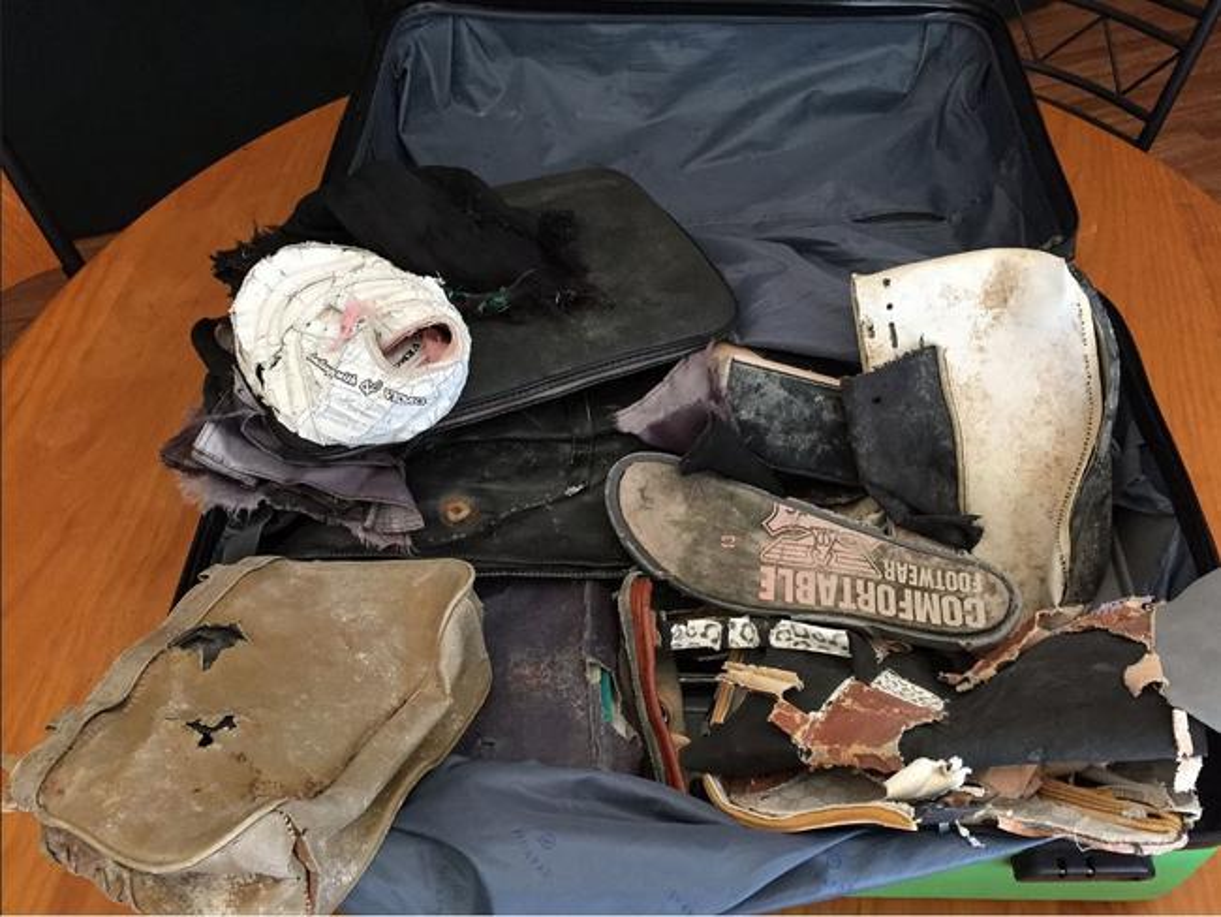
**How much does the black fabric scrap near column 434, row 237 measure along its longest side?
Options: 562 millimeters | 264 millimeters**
264 millimeters

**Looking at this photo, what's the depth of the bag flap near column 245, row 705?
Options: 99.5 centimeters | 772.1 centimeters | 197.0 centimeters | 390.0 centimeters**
99.5 centimeters

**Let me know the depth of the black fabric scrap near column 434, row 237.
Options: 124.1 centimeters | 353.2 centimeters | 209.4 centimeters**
124.1 centimeters

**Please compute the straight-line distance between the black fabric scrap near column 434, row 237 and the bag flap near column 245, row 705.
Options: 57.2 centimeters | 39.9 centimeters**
39.9 centimeters

